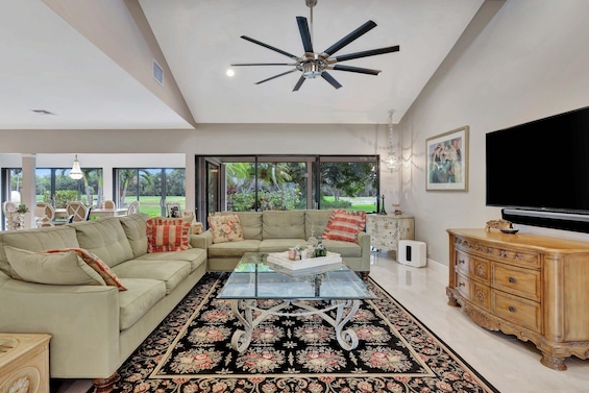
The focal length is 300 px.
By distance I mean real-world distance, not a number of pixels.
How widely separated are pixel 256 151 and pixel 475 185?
3.89 m

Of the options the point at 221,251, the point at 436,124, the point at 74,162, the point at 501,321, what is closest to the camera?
the point at 501,321

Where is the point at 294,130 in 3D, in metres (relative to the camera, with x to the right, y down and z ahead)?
(-0.01, -1.34, 6.28)

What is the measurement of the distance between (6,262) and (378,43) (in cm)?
444

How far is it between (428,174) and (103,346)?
15.8 ft

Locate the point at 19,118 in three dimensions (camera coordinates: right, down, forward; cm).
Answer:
(-470, -133, 500)

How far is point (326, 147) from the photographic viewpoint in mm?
6295

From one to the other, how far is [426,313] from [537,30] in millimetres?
2943

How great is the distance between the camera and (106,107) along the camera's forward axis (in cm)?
448

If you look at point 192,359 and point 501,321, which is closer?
point 192,359

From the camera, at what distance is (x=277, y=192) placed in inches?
253

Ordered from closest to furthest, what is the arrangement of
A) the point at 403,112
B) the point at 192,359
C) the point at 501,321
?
1. the point at 192,359
2. the point at 501,321
3. the point at 403,112

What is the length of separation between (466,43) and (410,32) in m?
0.75

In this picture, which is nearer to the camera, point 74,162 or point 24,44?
point 24,44

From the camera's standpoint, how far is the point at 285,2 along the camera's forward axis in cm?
351

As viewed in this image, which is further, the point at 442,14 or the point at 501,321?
the point at 442,14

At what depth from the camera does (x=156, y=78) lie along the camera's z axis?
4.05 meters

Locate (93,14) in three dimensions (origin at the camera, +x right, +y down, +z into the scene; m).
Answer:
(-1.76, -1.59, 2.61)

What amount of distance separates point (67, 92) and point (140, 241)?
220 centimetres

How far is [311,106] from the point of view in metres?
5.62

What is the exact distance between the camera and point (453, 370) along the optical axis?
6.90 ft

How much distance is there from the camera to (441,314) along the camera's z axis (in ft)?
10.1

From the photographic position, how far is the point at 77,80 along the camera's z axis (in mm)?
3430
